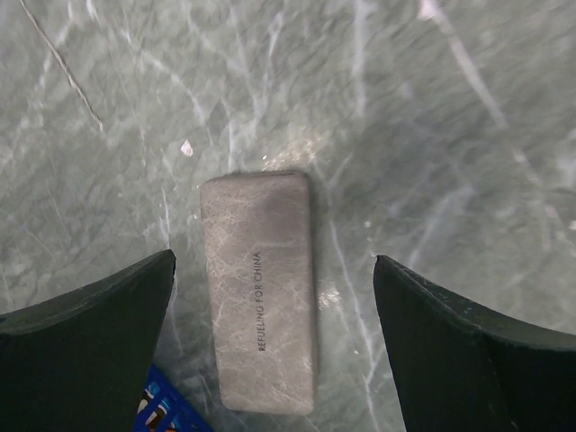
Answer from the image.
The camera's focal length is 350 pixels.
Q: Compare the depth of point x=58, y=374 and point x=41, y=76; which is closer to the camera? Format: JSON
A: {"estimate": "point x=58, y=374"}
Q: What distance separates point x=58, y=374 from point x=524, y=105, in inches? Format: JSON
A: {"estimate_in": 10.0}
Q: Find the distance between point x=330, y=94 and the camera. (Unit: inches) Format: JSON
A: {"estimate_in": 8.9}
